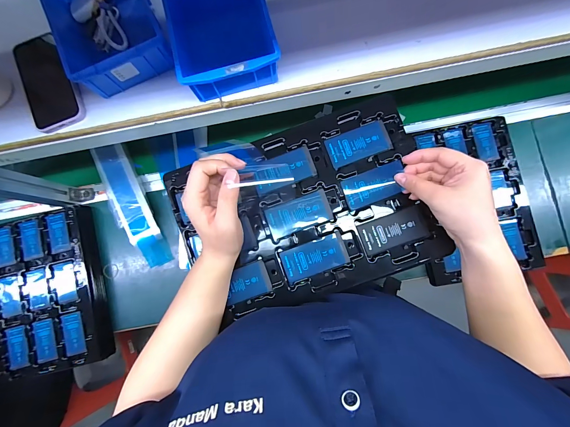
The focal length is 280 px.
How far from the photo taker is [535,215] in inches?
22.55

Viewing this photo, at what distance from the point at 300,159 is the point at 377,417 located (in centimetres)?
29.1

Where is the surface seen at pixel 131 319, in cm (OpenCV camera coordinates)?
(-33.9, 23.6, 61.0)

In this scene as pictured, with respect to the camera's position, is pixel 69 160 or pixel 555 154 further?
pixel 69 160

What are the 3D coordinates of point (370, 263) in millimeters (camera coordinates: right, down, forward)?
(110, 64, 351)

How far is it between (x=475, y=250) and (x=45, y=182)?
0.748m

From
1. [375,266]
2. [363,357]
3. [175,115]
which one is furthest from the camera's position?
[175,115]

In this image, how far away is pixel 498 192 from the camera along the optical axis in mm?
595

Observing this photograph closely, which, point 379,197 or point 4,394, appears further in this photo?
point 4,394

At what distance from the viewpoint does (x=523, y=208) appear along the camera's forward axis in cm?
57.5

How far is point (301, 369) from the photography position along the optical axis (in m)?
0.208

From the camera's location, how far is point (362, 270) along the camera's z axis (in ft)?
1.154

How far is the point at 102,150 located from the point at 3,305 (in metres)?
0.389

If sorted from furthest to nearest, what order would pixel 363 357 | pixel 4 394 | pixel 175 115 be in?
pixel 4 394 > pixel 175 115 > pixel 363 357

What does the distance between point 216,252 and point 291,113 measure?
1.497 ft

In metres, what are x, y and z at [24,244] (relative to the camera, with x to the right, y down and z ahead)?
(-0.560, 0.067, 0.592)

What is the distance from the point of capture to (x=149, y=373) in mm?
306

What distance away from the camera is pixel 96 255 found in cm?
60.9

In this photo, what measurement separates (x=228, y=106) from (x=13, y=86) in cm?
34.5

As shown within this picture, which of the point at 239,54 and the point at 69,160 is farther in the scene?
the point at 69,160

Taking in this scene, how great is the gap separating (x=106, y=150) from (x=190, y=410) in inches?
23.25

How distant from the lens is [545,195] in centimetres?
58.9

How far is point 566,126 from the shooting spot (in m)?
0.605
